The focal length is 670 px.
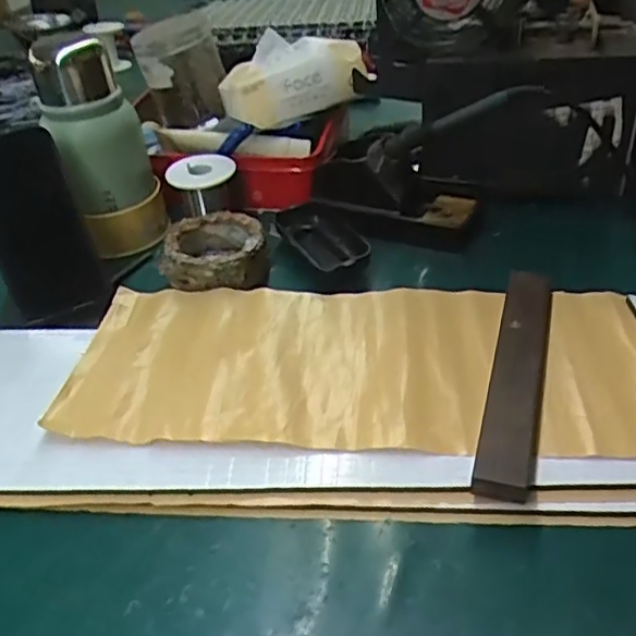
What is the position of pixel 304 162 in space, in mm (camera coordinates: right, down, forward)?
(-13, -147, 639)

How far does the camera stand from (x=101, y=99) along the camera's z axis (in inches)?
22.07

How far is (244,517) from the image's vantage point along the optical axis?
0.391m

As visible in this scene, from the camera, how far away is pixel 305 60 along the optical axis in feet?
2.137

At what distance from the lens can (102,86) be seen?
562 millimetres

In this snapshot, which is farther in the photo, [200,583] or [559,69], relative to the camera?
[559,69]

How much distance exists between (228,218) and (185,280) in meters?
0.075

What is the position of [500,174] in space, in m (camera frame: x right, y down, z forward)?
(0.167, -0.131, 0.616)

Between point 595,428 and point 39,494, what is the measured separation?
1.099 ft

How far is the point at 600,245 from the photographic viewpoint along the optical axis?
57.9 centimetres

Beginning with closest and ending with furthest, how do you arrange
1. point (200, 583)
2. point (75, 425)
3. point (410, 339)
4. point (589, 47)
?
point (200, 583) → point (75, 425) → point (410, 339) → point (589, 47)

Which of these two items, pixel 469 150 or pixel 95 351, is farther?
pixel 469 150

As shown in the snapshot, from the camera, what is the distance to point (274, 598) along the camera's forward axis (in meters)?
0.350

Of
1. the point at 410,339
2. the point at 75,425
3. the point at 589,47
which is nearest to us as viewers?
the point at 75,425

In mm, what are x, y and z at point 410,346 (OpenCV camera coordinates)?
(64, 20, 472)

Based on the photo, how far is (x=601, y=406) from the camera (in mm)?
417

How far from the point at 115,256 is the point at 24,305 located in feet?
0.343

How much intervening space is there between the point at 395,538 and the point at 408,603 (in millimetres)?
39

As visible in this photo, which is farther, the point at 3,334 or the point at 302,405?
the point at 3,334

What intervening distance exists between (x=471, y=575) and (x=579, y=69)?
427mm

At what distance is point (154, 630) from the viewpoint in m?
0.340

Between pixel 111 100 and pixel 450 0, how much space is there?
0.291m

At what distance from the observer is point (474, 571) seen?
0.355m
